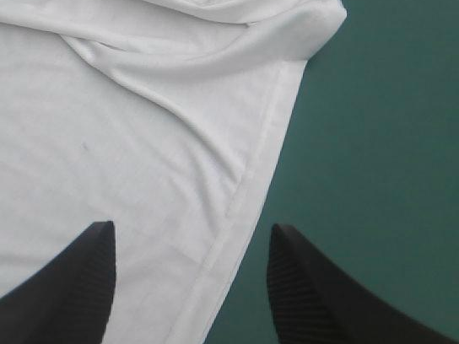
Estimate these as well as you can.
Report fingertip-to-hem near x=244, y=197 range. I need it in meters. 0.202 m
